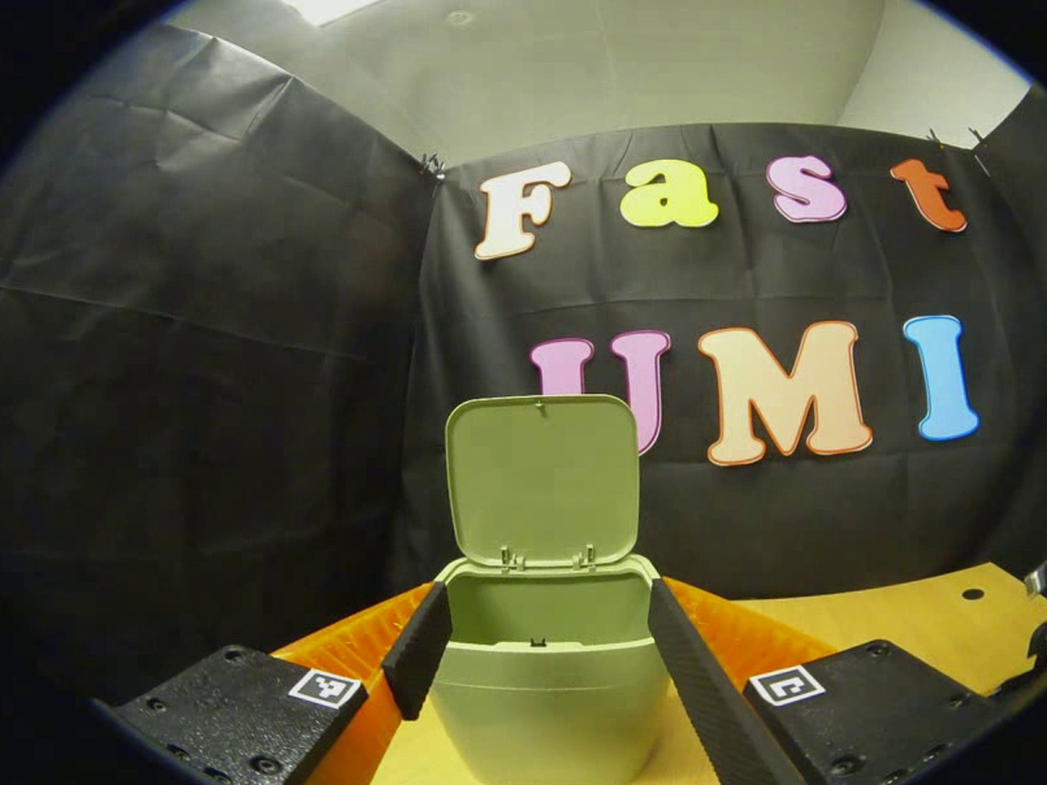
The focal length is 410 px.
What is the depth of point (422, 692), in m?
0.094
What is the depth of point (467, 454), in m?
0.390
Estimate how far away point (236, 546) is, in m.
0.465
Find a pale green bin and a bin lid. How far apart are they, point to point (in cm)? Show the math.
Pale green bin: pixel (550, 705), depth ≈ 21.6 cm
Bin lid: pixel (539, 449), depth ≈ 39.0 cm
Gap in the image plane ≈ 19.3 cm
Depth gap = 39.0 - 21.6 = 17.4 cm
Total distance = sqrt(gap in the image plane^2 + depth gap^2) = sqrt(19.3^2 + 17.4^2) = 26.0 cm
